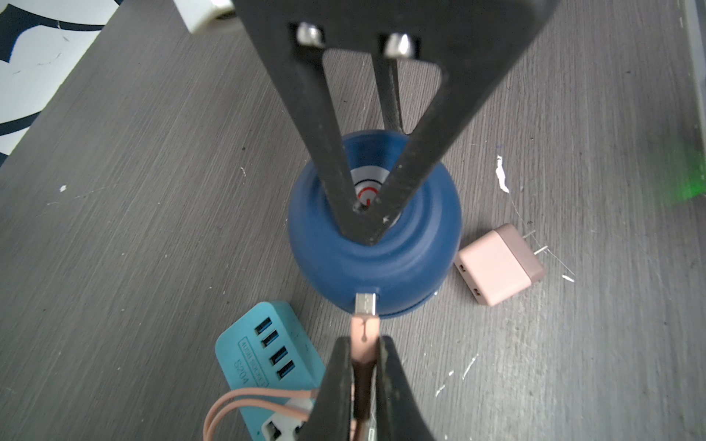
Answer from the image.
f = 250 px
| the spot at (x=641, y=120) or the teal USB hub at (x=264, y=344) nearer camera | the teal USB hub at (x=264, y=344) |
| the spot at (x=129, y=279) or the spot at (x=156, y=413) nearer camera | the spot at (x=156, y=413) |
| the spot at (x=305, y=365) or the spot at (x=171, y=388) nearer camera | the spot at (x=305, y=365) |
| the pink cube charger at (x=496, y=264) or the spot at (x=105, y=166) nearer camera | the pink cube charger at (x=496, y=264) |
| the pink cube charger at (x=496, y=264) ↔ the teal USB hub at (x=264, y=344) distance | 6.7 inches |
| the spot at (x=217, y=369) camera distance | 7.7 inches |
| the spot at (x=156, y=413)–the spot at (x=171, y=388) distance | 0.7 inches |
